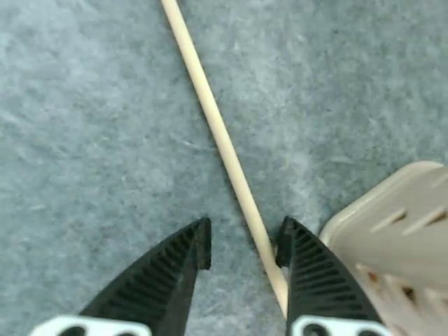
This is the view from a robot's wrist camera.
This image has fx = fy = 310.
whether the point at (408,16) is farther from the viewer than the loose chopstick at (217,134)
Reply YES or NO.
YES.
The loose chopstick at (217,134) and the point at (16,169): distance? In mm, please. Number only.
74
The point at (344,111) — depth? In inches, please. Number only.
5.3
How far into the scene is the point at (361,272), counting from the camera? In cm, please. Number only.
9.8
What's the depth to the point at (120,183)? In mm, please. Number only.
118
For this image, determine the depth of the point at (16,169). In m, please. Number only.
0.114
